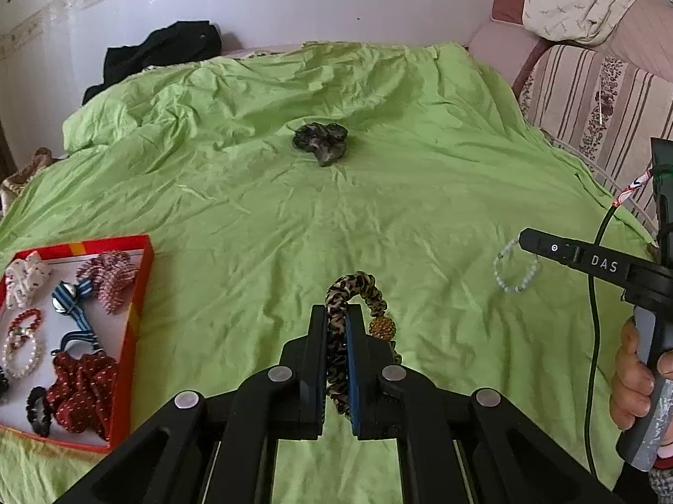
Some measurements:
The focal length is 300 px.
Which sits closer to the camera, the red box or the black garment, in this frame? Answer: red box
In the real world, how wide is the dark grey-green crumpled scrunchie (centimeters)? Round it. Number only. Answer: 9
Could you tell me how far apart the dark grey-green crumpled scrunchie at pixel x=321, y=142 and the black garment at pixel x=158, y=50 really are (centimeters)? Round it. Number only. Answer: 54
